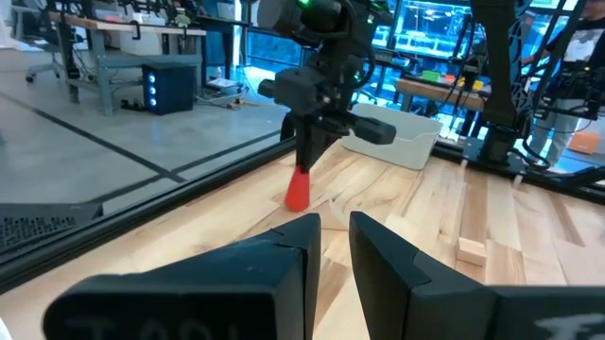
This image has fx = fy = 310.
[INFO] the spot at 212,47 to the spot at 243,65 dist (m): 0.67
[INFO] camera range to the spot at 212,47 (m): 4.08
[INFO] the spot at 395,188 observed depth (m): 0.53
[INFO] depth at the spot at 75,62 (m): 3.08
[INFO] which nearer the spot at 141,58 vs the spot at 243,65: spot at 141,58
